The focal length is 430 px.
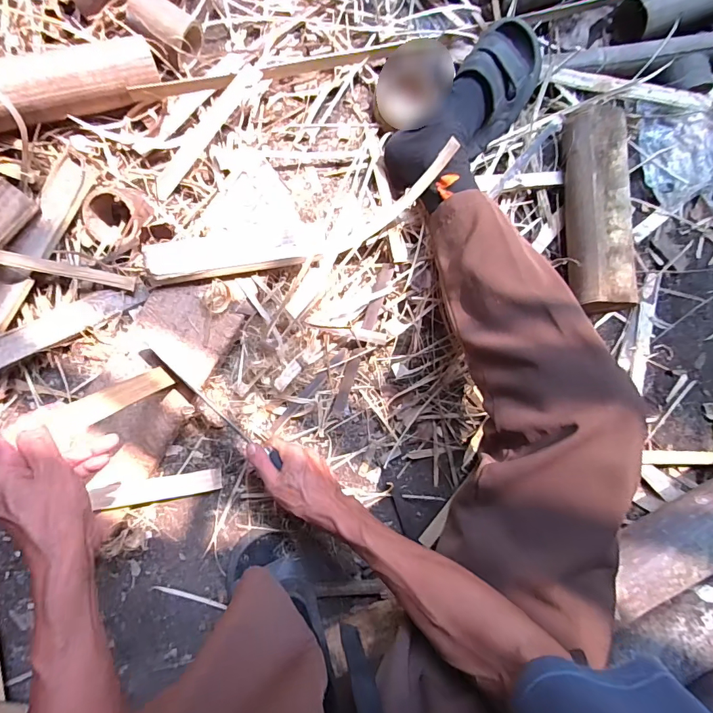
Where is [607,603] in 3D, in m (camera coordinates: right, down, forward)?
(0.232, 0.228, 0.396)

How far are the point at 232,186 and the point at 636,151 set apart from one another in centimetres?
63.0

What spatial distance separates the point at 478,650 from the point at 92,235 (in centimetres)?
65.2

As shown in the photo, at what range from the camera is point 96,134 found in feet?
1.959

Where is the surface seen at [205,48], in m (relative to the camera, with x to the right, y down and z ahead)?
(-0.229, -0.467, 0.650)

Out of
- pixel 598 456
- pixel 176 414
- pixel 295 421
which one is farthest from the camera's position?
pixel 295 421

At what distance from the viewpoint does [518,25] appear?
596mm

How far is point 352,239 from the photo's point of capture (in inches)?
23.77

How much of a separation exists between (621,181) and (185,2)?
688 mm

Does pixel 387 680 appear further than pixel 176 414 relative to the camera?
No

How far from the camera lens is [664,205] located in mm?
695

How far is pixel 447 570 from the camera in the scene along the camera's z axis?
405mm

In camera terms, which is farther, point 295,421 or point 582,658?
point 295,421

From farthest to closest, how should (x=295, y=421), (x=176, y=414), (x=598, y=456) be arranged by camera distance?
(x=295, y=421) → (x=176, y=414) → (x=598, y=456)

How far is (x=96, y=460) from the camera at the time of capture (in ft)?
1.300

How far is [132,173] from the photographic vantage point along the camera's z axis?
61.7 centimetres

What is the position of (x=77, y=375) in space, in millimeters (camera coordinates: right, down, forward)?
(-386, 26, 592)

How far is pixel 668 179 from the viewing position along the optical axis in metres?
0.682

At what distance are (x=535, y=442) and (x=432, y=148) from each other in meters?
0.391

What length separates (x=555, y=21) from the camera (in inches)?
27.01

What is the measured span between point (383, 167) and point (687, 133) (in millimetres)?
500

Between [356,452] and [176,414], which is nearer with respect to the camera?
[176,414]

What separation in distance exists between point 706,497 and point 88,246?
2.890 feet
